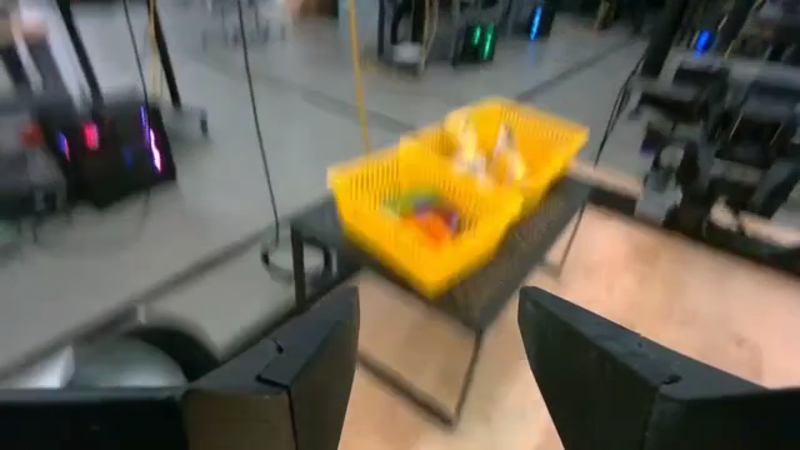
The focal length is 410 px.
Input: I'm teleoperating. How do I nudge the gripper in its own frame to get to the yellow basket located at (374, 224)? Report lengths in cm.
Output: 3.5 to the left, then 5.8 down, then 22.7 forward
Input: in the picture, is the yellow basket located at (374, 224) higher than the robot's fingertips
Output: yes
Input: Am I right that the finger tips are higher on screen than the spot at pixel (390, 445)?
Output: yes
